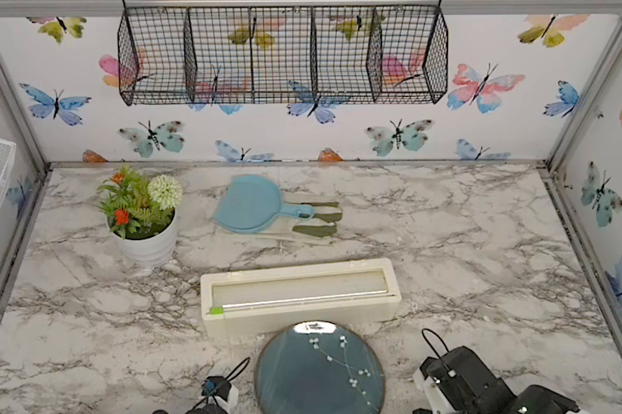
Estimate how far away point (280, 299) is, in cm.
93.1
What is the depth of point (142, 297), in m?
1.017
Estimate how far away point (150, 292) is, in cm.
102.6
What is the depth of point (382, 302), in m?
0.930
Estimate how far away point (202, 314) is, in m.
0.910
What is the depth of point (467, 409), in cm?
68.1
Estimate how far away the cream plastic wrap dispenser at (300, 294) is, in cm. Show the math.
True span ≈ 10.6 cm
Endpoints: (297, 265), (303, 323)
Span in the image = √((303 - 297)² + (323 - 265)²) = 58 px
Focal length ≈ 540 px
Distance = focal length · true span / span in the image = 540 · 10.6 / 58 = 98.7 cm
